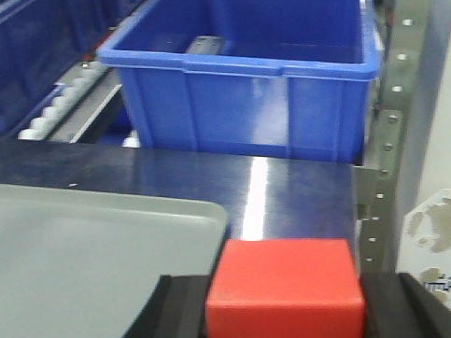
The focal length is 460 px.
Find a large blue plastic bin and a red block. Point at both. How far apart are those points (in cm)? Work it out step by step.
Large blue plastic bin: pixel (282, 92), depth ≈ 59.6 cm
Red block: pixel (287, 303), depth ≈ 9.7 cm
Difference across the image ≈ 13.9 cm
Depth difference = 59.6 - 9.7 = 49.9 cm
Straight-line distance = √(difference across the image² + depth difference²) = √(13.9² + 49.9²) = 51.8 cm
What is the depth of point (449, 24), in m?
0.776
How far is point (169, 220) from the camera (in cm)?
51.2
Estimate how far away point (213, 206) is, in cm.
51.1
